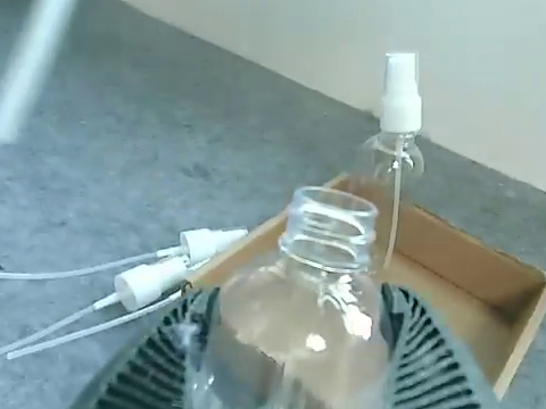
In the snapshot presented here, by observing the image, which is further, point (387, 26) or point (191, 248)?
point (387, 26)

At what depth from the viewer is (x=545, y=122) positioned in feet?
1.378

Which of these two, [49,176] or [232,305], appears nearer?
[232,305]

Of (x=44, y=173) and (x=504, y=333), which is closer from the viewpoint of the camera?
(x=504, y=333)

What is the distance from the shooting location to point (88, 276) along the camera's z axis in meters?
0.315

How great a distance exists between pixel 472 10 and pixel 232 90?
0.786 feet

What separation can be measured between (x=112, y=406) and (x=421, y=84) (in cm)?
44.9

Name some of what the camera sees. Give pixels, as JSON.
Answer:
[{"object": "open bottle", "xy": [304, 301]}]

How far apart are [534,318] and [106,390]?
24.4 cm

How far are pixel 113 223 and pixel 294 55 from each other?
0.294 m

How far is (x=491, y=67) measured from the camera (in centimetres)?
43.0

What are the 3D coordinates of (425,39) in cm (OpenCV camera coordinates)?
(13.9, -15.1, 45.7)

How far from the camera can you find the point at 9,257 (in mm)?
321

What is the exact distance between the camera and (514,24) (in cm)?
40.6

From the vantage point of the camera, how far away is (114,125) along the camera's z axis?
451 mm

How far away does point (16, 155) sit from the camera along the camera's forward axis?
1.324 ft

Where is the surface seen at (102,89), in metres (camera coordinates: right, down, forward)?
(-0.159, -0.109, 0.499)

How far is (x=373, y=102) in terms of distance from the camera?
515 millimetres
